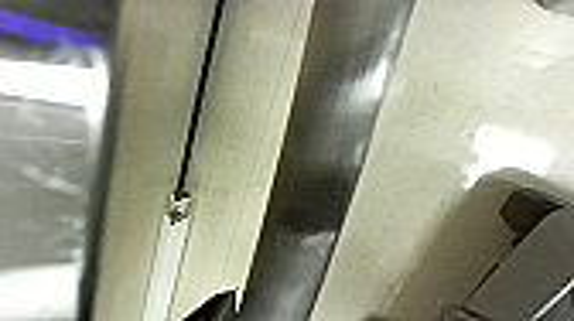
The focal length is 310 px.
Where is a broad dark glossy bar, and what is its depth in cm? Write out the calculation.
Position in the image: (329, 162)
Edges: (286, 150), (359, 169)
Size in the image = √((359 − 286)² + (169 − 150)²) = 75 px
Physical size ≈ 3.4 cm
Distance from the camera = focal length × physical size ÷ size in the image = 310 × 3.4 ÷ 75 = 14.1 cm
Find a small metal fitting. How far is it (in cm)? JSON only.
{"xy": [179, 206], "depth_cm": 90.0}
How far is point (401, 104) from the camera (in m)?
0.697
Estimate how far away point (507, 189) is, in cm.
63.1
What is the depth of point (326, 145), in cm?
13.6
